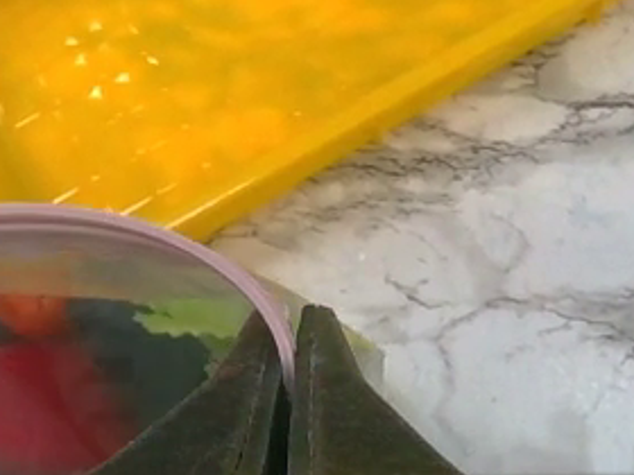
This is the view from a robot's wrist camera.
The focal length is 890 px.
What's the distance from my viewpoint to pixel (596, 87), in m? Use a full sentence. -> The z-distance from the camera to pixel (596, 87) is 0.444m.
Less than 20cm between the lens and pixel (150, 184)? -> No.
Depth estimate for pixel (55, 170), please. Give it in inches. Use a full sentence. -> Pixel (55, 170) sits 18.7in from the camera.
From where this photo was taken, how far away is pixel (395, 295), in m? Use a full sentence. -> The z-distance from the camera to pixel (395, 295) is 0.434m.
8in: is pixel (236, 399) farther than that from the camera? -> No.
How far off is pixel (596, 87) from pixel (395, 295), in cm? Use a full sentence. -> Pixel (596, 87) lies at a distance from pixel (395, 295) of about 14.7cm.
